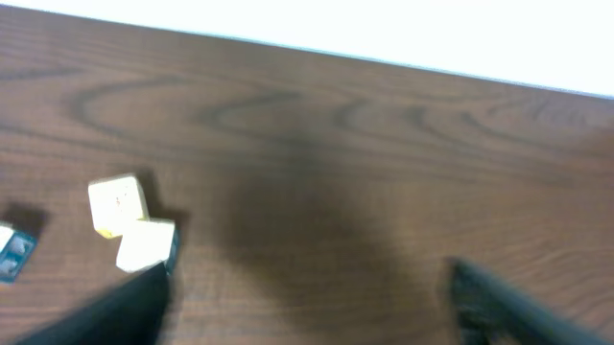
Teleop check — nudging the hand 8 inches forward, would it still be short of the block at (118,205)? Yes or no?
No.
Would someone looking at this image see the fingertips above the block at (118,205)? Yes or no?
No.
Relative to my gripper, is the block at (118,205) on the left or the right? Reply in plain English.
It's left for the block at (118,205).
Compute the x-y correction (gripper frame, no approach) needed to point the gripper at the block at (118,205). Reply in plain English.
The gripper should go 5.0 inches left and 1.5 inches down.
